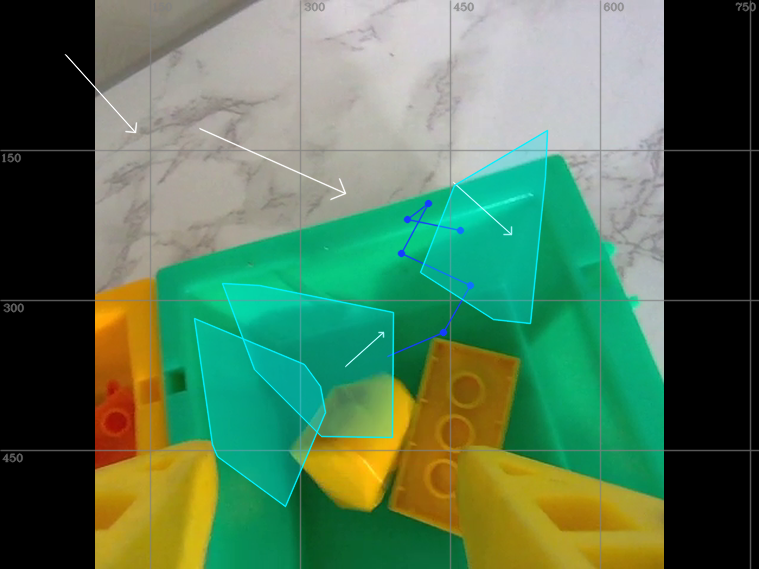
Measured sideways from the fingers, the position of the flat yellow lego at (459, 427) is 1.6 in to the right.
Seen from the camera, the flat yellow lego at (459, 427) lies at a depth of 6.3 in.
